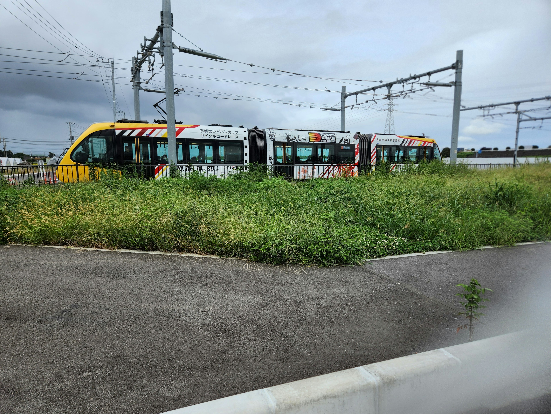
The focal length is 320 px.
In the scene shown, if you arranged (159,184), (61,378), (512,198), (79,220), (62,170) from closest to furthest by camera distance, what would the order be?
(61,378) → (79,220) → (512,198) → (159,184) → (62,170)

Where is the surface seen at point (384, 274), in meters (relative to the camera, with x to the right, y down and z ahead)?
(1.61, 1.00, 4.73)

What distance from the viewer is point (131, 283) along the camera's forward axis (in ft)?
14.4

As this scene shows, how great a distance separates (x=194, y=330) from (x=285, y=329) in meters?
0.90

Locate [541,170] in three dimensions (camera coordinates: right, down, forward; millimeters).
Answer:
(8828, -1193, 10633)

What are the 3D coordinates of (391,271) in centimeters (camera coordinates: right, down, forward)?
(176, 98, 488)

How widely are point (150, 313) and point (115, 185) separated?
6.88 m

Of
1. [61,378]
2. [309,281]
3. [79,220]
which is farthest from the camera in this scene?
[79,220]

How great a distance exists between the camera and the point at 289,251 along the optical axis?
5.24 meters

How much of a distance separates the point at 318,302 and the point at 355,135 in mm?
19283

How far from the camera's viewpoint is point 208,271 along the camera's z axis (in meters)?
4.85

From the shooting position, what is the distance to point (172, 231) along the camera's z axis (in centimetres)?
608

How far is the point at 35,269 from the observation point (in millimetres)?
5035

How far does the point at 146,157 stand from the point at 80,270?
40.2ft

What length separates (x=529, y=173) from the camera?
1127 centimetres

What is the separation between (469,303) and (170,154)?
11.3m

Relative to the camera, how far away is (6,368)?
2582 mm

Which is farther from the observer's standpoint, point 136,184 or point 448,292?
point 136,184

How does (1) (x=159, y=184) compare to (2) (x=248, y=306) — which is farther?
(1) (x=159, y=184)

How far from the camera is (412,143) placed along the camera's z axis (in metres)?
23.8

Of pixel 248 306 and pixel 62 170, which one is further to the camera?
pixel 62 170

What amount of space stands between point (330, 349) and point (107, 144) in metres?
15.8

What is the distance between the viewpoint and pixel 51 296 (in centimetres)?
397
